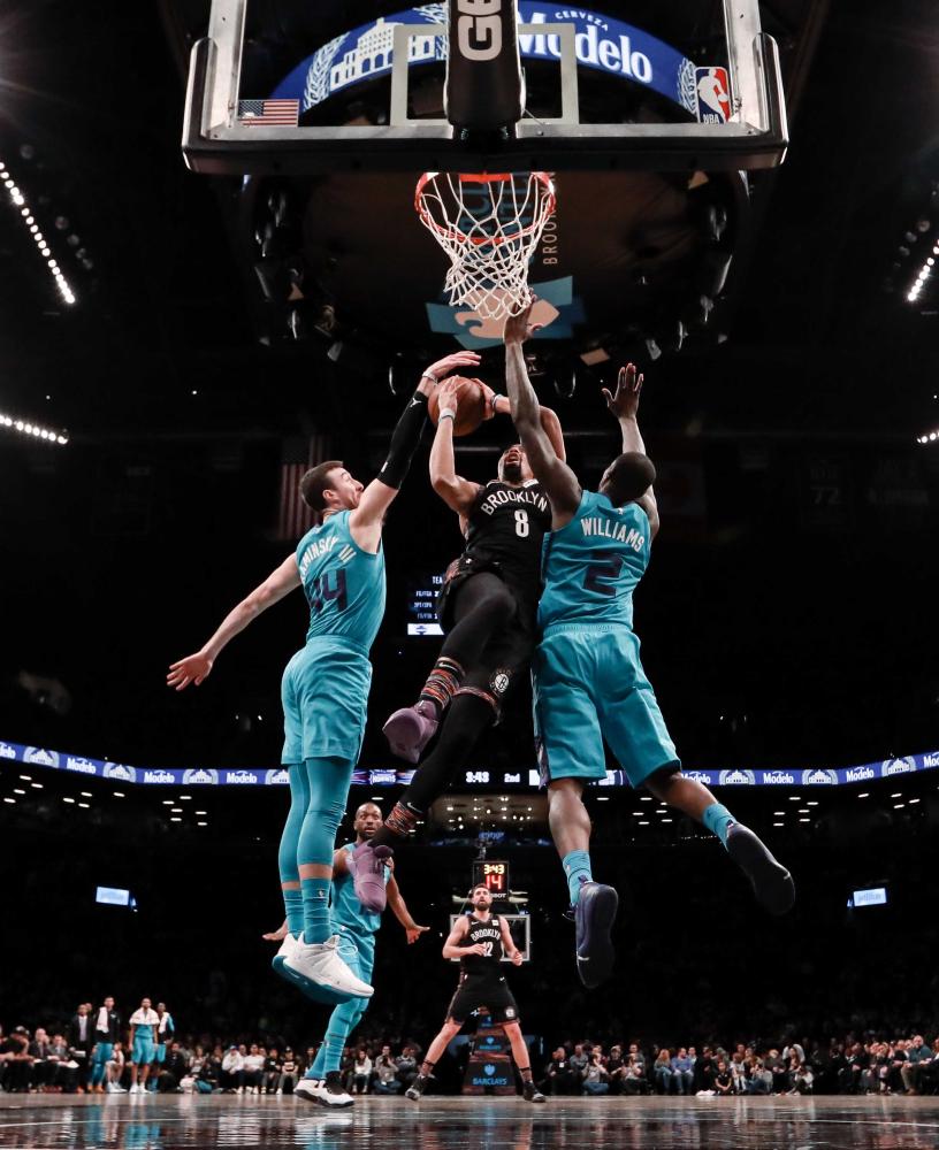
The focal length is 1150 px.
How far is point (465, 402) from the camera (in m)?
5.516
